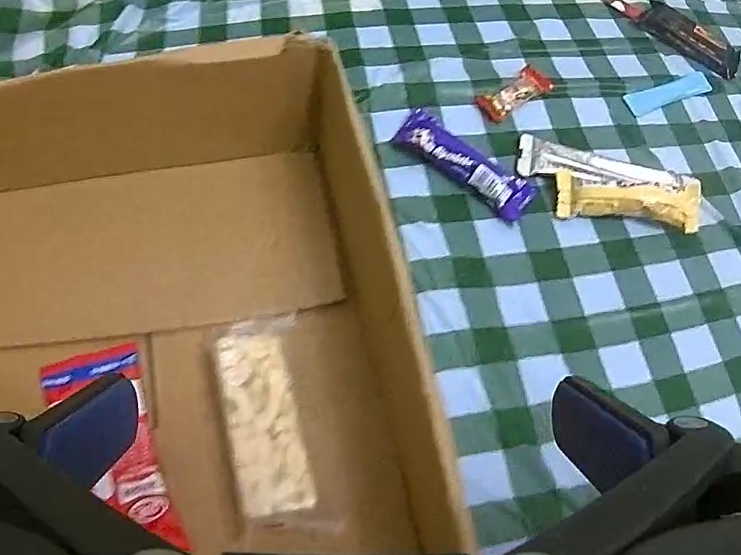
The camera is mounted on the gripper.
If the blue strip and the purple bar near (x=466, y=164) exchange spots in this image, where does the purple bar near (x=466, y=164) sit relative to the blue strip, right or left?
right
For a narrow frame that holds only half the photo, left or right, which half should go in so the blue strip is included?
right
Which way does the purple bar near (x=466, y=164) slide in the picture if it's pulled away from the yellow bar near (x=628, y=199), right or left?
left
Would the yellow bar near (x=628, y=199) mostly fit inside a crop of the image's right half?
yes
Turn the image upside down: which of the small orange candy near (x=512, y=92) or the pale nut bar near (x=263, y=424) would now appear higher?
the pale nut bar
Held up as a printed transparency and seen from its reverse side, which side of the small orange candy near (x=512, y=92) would the dark bar near (x=682, y=35) be on, left or right?
left
